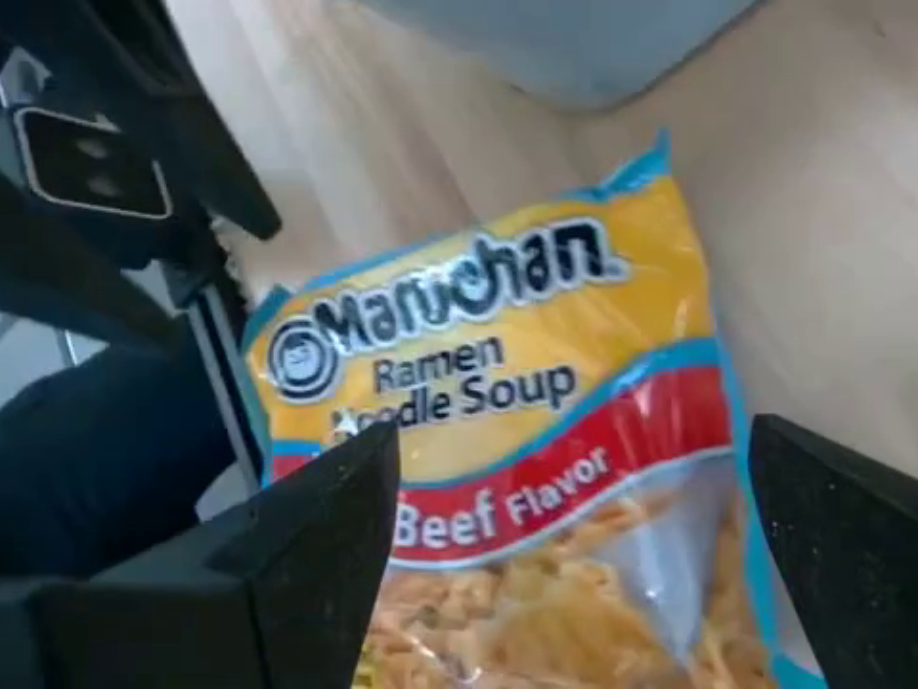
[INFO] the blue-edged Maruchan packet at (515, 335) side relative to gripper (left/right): left
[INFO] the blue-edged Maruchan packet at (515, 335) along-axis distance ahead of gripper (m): 0.026
